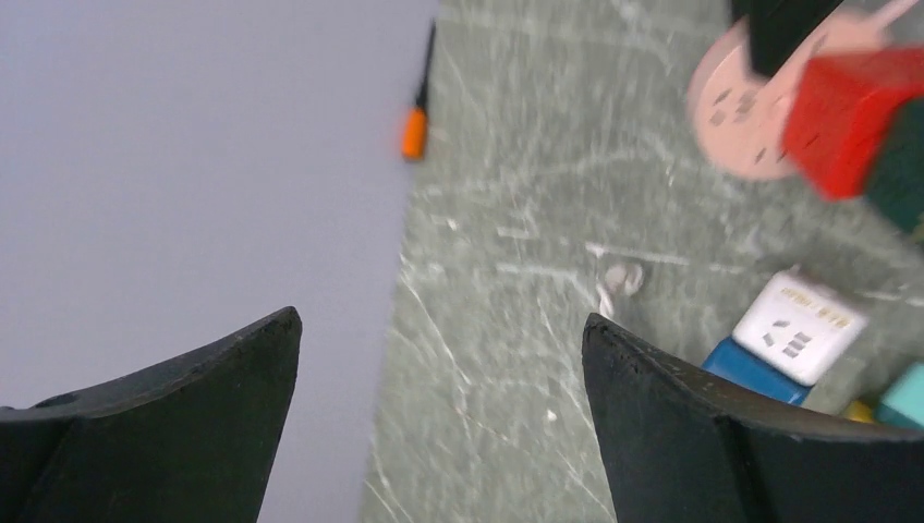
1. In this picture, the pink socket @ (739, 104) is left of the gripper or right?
From what I can see, right.
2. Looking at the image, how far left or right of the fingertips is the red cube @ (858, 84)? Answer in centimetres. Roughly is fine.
19 cm to the right to line up with the red cube @ (858, 84).
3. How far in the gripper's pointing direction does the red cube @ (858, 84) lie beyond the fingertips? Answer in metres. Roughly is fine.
Still 0.13 m.
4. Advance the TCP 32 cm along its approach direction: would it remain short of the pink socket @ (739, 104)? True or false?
False
